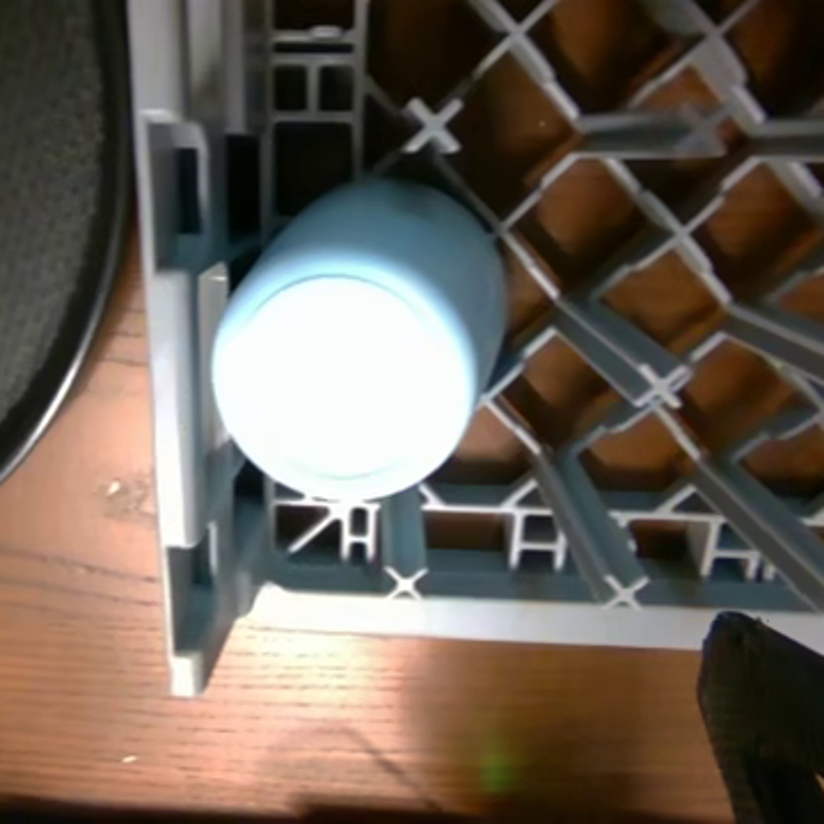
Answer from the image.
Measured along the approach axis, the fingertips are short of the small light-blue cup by 69 mm.
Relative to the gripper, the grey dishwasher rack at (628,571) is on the right.
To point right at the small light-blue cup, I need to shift 4 mm to the right and 22 mm up.
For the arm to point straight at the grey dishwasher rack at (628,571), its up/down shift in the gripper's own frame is 40 mm down.
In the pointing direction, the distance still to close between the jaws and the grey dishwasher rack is 76 mm.
